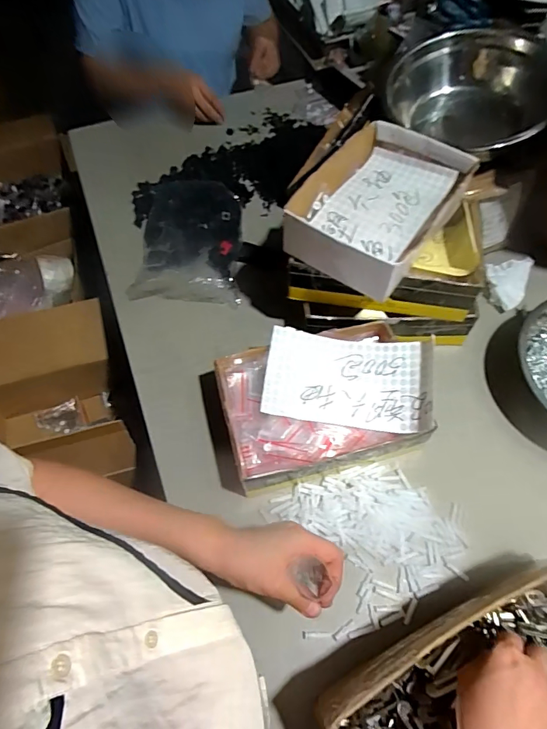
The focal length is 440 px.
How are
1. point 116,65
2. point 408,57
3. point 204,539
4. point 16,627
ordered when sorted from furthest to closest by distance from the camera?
1. point 116,65
2. point 408,57
3. point 204,539
4. point 16,627

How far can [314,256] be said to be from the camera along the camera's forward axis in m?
0.53

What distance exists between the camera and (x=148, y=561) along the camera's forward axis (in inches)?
13.32

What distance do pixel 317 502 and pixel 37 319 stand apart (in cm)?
65.5

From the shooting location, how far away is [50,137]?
1.19 metres

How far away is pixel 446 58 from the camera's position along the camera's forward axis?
67.2cm

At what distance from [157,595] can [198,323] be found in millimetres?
438

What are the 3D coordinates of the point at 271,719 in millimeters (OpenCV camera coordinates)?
(-1, 364, 436)

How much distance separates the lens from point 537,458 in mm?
573

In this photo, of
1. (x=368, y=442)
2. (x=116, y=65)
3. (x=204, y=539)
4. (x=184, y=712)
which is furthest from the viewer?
(x=116, y=65)

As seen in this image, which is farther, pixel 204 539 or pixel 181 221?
pixel 181 221

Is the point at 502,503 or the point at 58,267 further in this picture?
the point at 58,267

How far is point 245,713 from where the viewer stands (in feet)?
1.08

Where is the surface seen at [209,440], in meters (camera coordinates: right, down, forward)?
(-0.088, 0.107, 0.612)

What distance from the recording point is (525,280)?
27.84 inches

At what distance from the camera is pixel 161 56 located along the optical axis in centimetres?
95.1

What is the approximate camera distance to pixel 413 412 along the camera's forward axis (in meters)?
0.54

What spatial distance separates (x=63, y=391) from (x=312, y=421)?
0.61 metres

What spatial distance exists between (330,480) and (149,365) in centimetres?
31.7

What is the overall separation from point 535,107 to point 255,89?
59.1 cm

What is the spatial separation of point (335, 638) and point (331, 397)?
27.5 centimetres

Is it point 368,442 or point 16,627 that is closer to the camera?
point 16,627

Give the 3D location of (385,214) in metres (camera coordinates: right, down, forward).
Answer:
(0.142, -0.189, 0.552)
